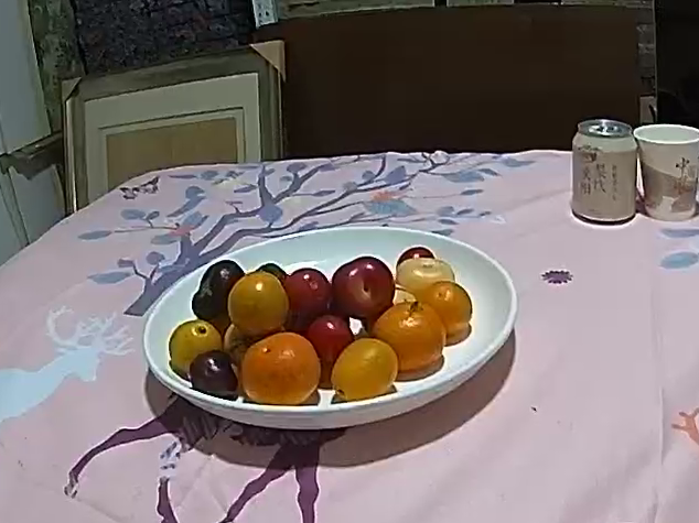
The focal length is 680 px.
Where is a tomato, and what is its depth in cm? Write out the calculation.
Position in the image: (366, 367)
Edge pixels: (333, 372), (398, 365)
Span in pixels = sqrt((398 - 333)^2 + (372 - 365)^2) = 65 px
Actual span: about 3.9 cm
Depth = focal length * actual span / span in pixels = 680 * 3.9 / 65 = 40.8 cm
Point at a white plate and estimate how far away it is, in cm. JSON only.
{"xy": [483, 278], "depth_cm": 49.0}
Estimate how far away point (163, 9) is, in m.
1.648
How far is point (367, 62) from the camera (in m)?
1.481
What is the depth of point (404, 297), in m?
0.458
